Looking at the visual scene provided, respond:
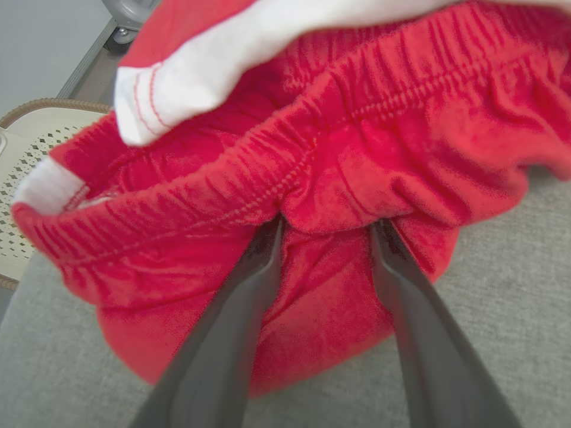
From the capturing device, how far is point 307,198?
88 mm

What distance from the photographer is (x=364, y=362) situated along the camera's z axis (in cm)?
8.6

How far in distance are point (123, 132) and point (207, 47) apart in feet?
0.14

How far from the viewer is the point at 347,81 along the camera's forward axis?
0.08 metres

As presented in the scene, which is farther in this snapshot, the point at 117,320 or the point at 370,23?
the point at 117,320

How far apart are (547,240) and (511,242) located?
12mm

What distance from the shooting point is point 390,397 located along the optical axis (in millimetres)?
82

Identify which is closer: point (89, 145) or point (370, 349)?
point (370, 349)

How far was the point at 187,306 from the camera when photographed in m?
0.10

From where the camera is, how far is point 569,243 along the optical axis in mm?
83

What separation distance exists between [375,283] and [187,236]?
6.1 cm

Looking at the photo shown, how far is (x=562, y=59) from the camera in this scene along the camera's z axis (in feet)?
0.22

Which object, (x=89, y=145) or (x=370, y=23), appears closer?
(x=370, y=23)

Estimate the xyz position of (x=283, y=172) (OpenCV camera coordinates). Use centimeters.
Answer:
(-0.1, -1.2, 8.5)

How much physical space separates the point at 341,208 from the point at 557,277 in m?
0.07

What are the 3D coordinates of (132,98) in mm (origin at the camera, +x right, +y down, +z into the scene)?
(-52, -39, 102)

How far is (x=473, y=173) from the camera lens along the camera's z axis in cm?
7.5

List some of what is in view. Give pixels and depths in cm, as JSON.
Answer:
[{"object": "red shorts", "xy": [412, 119], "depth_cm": 7.7}]
